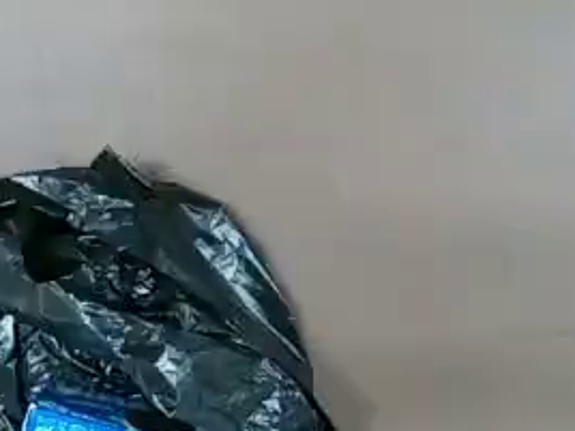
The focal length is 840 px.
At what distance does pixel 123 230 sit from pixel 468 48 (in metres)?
0.264

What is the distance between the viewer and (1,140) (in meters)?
0.569

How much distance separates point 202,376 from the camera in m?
0.492

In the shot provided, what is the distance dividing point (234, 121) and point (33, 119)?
138 mm

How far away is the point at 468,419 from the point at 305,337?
136 millimetres

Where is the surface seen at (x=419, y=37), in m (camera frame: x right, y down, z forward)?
(0.088, -0.118, 0.581)

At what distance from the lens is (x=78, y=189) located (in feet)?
1.685

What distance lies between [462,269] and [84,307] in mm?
272

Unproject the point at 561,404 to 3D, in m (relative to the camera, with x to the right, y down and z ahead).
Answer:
(0.201, 0.140, 0.614)

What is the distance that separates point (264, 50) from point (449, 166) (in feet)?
0.491

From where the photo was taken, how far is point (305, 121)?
58.2 cm

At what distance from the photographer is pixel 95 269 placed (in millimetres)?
501

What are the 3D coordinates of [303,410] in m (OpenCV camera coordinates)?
(0.010, 0.124, 0.521)

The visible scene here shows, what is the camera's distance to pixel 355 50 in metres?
0.579

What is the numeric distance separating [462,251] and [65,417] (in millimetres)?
297

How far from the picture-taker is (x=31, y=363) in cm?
58.4

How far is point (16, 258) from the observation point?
1.649 ft

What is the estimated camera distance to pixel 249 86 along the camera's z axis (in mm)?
577
